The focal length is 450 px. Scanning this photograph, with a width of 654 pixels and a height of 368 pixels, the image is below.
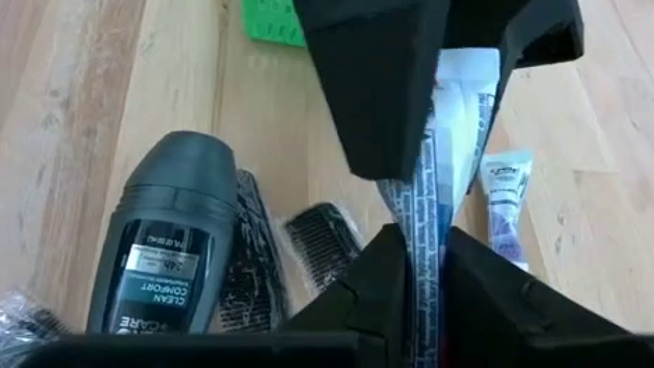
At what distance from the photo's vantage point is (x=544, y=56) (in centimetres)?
17.0

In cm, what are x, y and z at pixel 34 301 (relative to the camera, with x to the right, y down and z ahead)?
(-11.2, 4.5, 19.0)

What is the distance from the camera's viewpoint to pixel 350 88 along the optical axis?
8.5 cm

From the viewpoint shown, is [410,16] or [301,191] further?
[301,191]

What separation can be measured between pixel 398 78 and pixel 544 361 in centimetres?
5.1

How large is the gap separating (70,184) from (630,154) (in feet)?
1.189

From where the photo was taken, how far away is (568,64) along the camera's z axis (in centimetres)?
35.7

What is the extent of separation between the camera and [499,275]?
7.7 cm

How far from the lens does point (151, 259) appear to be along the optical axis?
6.73 inches

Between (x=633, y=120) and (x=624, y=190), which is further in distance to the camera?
(x=633, y=120)

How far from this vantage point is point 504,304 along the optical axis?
0.218 ft

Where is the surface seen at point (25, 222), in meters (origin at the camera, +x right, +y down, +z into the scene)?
(-0.123, 0.016, 0.203)

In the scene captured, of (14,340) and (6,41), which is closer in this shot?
(14,340)

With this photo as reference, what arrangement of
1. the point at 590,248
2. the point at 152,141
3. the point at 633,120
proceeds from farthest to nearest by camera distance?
the point at 633,120 > the point at 590,248 > the point at 152,141

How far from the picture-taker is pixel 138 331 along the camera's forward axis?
0.542ft

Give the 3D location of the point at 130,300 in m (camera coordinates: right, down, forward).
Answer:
(-0.067, 0.040, 0.167)

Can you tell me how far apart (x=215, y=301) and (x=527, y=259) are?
176 mm

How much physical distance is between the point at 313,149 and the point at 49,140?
12.3 cm

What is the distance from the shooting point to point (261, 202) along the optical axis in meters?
0.233

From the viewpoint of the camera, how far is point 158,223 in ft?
0.573

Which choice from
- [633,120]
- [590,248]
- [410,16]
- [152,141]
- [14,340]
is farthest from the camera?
[633,120]

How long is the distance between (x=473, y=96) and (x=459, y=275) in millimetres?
40

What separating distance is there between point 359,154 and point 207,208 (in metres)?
0.111
